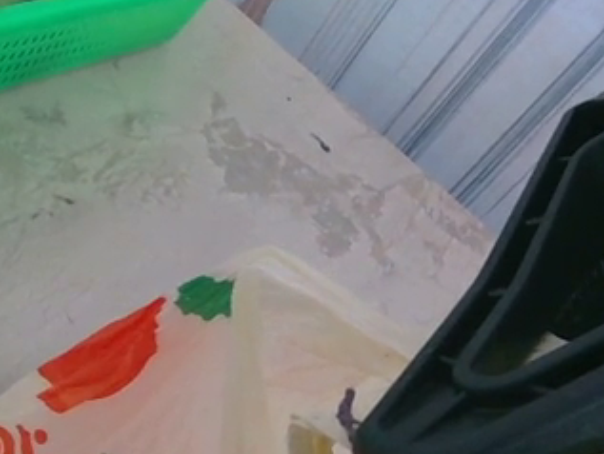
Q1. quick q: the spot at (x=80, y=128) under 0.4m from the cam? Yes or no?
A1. No

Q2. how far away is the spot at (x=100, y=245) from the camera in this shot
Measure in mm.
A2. 433mm

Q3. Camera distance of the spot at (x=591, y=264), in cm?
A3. 12.0cm

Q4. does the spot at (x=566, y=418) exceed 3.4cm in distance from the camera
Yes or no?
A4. Yes

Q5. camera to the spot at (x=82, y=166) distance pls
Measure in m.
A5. 0.472m

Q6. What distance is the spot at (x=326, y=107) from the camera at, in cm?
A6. 70.9cm

